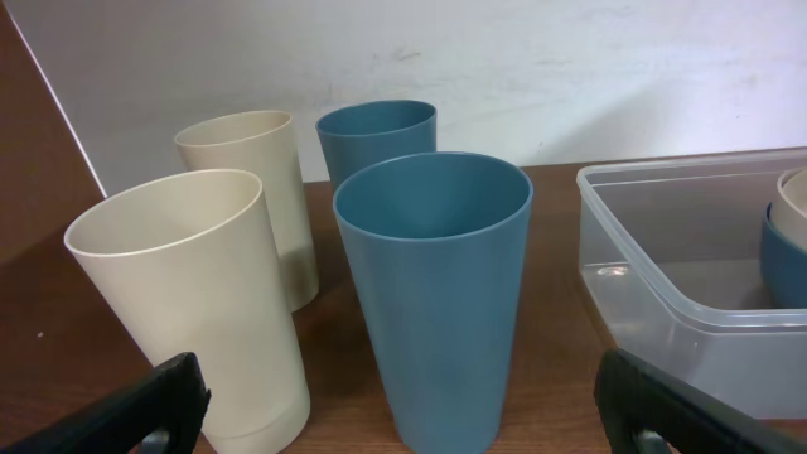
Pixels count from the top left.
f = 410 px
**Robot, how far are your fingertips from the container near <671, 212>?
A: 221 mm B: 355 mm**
B

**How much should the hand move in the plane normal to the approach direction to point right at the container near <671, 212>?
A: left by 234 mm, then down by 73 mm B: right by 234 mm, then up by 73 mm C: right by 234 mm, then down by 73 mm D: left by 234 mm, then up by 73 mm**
C

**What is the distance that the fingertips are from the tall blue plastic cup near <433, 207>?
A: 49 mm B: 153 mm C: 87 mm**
B

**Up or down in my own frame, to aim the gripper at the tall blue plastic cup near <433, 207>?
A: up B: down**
B

